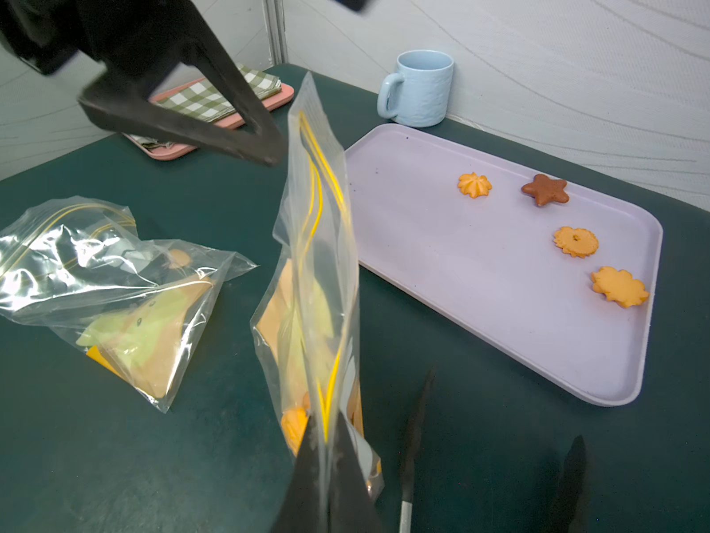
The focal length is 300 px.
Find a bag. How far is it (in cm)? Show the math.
Pixel: (67, 272)
Edge pixels: (15, 221), (201, 332)
Apparent span = sqrt((201 - 15)**2 + (332 - 221)**2) = 217 px
Actual span ~ 19.3 cm
Depth = focal length * actual span / apparent span = 300 * 19.3 / 217 = 26.7 cm
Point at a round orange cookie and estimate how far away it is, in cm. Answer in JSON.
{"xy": [579, 243], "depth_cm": 34.1}
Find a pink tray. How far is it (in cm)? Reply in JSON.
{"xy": [153, 154], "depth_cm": 47.9}
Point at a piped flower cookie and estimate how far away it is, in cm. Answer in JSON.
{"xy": [623, 289], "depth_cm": 29.5}
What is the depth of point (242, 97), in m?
0.139
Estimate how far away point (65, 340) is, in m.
0.291
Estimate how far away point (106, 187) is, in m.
0.448
